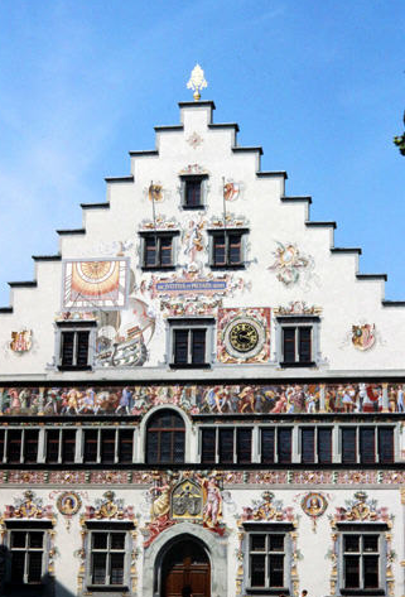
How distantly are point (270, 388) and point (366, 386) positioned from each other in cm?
327

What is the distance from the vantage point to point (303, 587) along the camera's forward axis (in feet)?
121

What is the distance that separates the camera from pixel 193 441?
126ft

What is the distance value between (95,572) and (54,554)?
5.03 ft

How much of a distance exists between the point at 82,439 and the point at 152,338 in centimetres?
432

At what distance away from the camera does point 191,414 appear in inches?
1522

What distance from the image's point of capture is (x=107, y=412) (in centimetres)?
3918

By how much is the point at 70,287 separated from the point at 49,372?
325 cm

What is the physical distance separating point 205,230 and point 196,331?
12.4ft

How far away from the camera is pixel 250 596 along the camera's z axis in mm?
37109

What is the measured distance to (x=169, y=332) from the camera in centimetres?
3951

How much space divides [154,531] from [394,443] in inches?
342

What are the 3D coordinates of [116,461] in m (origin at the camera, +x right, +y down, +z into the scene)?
(-2.98, 5.66, 38.58)

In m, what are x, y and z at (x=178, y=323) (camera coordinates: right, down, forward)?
(-0.85, 0.90, 39.58)

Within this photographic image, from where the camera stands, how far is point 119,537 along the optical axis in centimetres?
3828

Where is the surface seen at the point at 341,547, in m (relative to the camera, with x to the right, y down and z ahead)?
(4.60, 8.25, 36.91)

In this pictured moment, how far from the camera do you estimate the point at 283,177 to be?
40546mm

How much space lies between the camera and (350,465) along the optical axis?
122ft
